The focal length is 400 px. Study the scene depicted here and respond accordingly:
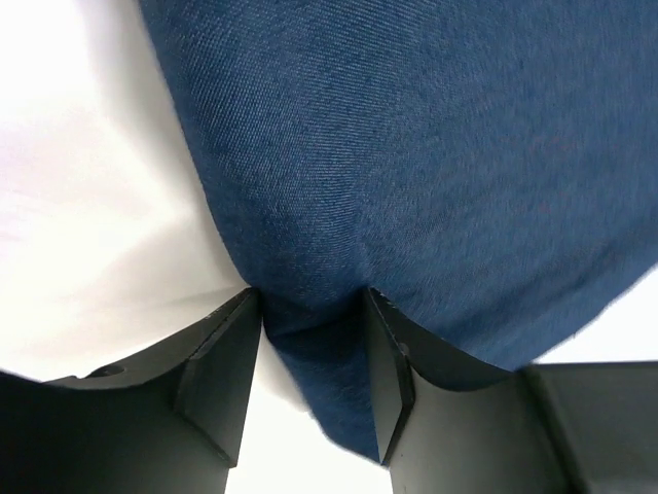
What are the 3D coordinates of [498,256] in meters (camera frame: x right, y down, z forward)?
(0.083, 0.002, 0.188)

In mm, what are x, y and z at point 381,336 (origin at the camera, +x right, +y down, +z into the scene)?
(15, 21, 101)

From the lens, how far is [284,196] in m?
0.12

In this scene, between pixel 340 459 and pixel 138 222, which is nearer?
pixel 138 222

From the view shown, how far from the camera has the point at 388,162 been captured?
0.14m

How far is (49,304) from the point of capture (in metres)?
0.12

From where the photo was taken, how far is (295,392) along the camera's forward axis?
0.614 feet

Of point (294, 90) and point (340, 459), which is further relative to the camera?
point (340, 459)

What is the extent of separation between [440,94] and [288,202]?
66 mm

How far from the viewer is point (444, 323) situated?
0.19m

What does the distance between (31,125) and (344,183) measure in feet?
0.29

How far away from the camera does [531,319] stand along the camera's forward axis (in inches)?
8.92

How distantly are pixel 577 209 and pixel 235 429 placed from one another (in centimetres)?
19.1

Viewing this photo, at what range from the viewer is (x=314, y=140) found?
122 millimetres

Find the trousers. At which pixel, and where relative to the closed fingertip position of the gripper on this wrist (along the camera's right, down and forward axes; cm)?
[411,154], offset (3.7, -5.1, -0.8)

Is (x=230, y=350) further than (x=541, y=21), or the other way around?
(x=541, y=21)

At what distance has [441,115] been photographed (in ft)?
0.47

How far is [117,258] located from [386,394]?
9.1 centimetres
